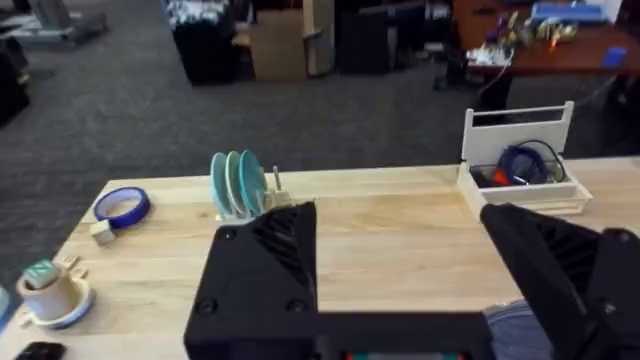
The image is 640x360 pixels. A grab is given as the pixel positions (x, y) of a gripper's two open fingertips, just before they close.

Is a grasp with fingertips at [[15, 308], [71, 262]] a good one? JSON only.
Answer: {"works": true}

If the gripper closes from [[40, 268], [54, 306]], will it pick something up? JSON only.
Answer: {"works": true}

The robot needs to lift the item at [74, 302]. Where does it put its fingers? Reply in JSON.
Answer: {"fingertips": [[14, 304], [78, 271]]}

